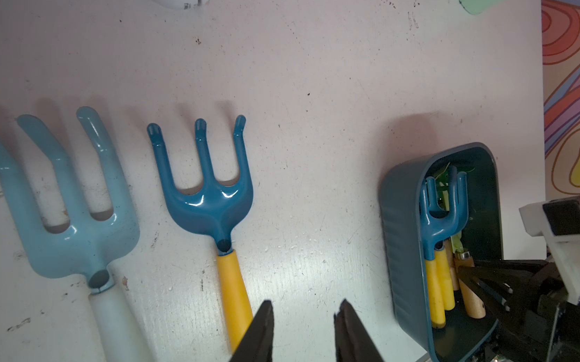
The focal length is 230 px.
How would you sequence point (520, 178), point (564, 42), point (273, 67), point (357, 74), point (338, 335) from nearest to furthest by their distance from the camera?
point (338, 335) < point (273, 67) < point (357, 74) < point (520, 178) < point (564, 42)

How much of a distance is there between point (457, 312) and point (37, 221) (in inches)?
18.43

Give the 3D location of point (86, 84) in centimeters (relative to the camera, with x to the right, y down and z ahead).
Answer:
(-14.6, -6.5, 17.8)

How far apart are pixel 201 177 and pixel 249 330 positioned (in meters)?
0.16

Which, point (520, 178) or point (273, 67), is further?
point (520, 178)

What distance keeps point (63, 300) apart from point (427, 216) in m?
0.35

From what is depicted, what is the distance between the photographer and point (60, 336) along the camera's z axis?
0.581 ft

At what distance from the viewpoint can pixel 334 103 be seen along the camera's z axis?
263 millimetres

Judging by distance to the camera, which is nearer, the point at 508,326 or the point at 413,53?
the point at 508,326

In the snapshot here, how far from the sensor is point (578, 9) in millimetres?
458

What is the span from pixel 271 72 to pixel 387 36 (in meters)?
0.17

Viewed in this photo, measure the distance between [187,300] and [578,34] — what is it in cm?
84.5

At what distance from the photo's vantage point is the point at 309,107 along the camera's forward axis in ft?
0.82

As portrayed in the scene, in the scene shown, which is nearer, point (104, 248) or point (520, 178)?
point (104, 248)

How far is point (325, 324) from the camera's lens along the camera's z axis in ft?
0.88

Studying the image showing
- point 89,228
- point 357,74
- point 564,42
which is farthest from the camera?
point 564,42

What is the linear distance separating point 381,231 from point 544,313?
0.17 metres

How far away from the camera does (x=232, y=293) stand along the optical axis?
0.21 meters

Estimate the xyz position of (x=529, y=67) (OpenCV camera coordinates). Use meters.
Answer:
(0.490, -0.218, 0.449)

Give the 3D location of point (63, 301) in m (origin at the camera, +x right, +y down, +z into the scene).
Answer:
(-0.161, 0.081, 0.177)

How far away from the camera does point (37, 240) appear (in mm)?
165

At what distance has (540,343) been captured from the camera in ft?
0.72

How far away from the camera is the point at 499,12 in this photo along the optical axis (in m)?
0.40
